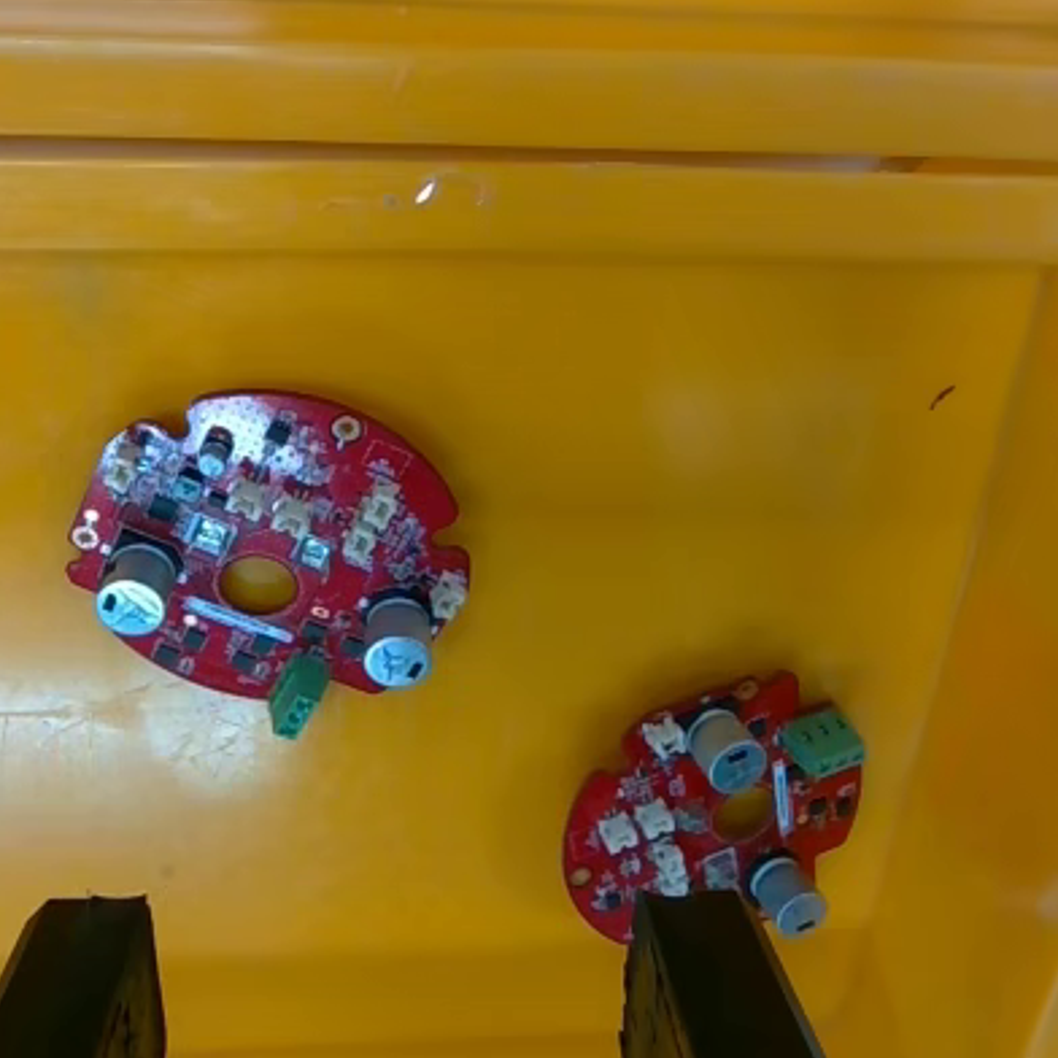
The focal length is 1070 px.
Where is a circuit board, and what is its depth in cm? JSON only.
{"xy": [805, 786], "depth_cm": 29.8}
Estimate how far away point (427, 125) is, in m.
0.164
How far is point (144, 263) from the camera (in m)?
0.232
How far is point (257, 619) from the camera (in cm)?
26.0
